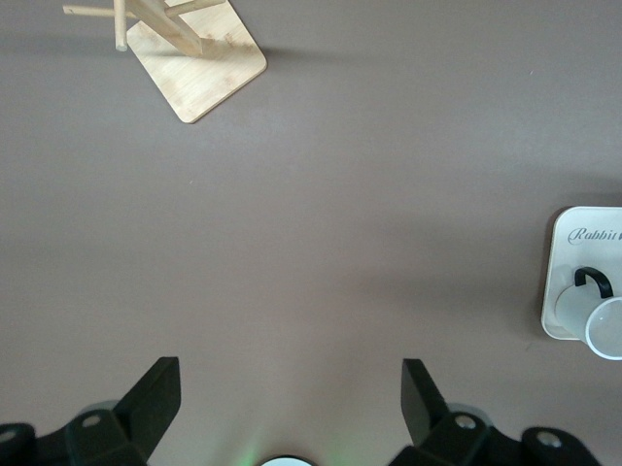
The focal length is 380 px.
depth from camera for the point at (354, 168)
Use inches.
Answer:
23.3in
The tray at (587, 254) from the point at (25, 134), distance in inches?
Answer:
36.4in
what is distance of the tray at (587, 254) to the camera
Use inches.
Answer:
23.5in
Depth to the point at (69, 309), please. Use inches.
Answer:
25.7in
From where this photo was taken, how far away is the point at (25, 134) in inches?
Answer:
23.7in
How much distance separates the camera from the point at (469, 396) in inches?
Answer:
25.7in
what depth is the point at (87, 280) at
Use inches.
Answer:
25.3in
